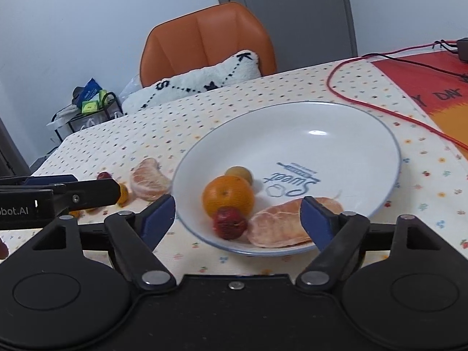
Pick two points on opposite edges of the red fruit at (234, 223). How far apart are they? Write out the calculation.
Actual span ≈ 2.5 cm
Opposite edges: (213, 223), (246, 223)
Span in pixels = 246 − 213 = 33 px
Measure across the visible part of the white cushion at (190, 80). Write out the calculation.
Actual span ≈ 46.9 cm
Opposite edges: (126, 98), (258, 62)
Span in pixels = √((258 − 126)² + (98 − 62)²) = 137 px
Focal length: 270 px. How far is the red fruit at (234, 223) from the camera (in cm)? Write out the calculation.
Distance from the camera = focal length × actual span / span in pixels = 270 × 2.5 / 33 = 20.5 cm
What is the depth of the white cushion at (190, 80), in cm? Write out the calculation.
Distance from the camera = focal length × actual span / span in pixels = 270 × 46.9 / 137 = 92.4 cm
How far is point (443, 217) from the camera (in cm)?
16.4
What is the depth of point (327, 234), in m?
0.094
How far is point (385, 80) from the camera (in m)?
0.390
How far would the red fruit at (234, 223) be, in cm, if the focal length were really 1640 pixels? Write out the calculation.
Distance from the camera = focal length × actual span / span in pixels = 1640 × 2.5 / 33 = 124.2 cm
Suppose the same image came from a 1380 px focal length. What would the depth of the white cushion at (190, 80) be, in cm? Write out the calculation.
Distance from the camera = focal length × actual span / span in pixels = 1380 × 46.9 / 137 = 472.4 cm
